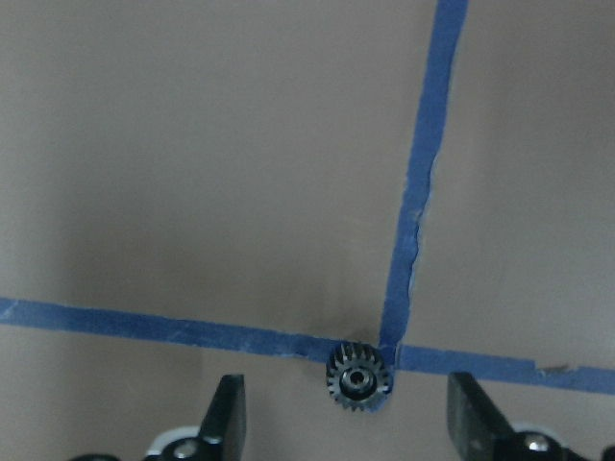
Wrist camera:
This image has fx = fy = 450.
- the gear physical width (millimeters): 23
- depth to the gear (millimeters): 161
